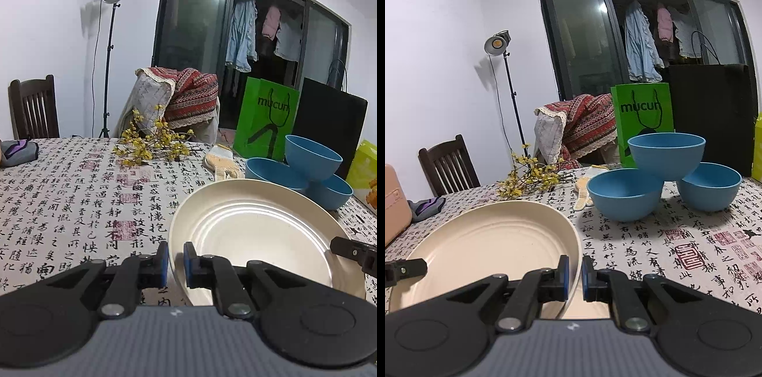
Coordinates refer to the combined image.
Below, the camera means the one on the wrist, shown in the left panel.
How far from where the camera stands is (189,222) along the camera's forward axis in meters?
0.18

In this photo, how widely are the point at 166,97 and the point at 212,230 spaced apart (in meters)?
0.91

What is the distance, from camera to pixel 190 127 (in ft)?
4.16

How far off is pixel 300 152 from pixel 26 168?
65.0cm

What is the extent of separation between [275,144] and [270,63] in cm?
316.6

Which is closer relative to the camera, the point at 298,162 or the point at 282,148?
the point at 298,162

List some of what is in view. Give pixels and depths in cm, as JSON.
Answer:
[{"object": "grey pouch", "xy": [18, 149], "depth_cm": 49.1}, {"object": "large cream plate", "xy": [260, 229], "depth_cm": 21.1}, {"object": "table", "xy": [63, 209], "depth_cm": 34.2}, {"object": "knitted glove", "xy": [222, 162], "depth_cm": 58.6}, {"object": "green bag", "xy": [266, 119], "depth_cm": 64.8}]

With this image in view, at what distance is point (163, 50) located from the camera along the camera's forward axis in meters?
1.70

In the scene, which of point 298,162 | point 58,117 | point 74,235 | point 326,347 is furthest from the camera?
point 58,117

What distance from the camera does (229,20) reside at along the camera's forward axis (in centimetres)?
161.7

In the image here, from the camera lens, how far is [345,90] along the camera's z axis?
206.1 cm

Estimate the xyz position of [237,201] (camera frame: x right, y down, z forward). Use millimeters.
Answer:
(52, 13, 225)

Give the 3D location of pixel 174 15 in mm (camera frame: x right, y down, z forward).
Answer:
(-107, -1607, 1537)

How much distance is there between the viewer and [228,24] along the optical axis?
1635mm

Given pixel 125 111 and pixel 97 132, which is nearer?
pixel 125 111

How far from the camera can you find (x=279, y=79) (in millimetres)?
3387

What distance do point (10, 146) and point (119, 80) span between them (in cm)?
135.1

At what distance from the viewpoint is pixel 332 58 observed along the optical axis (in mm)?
1903
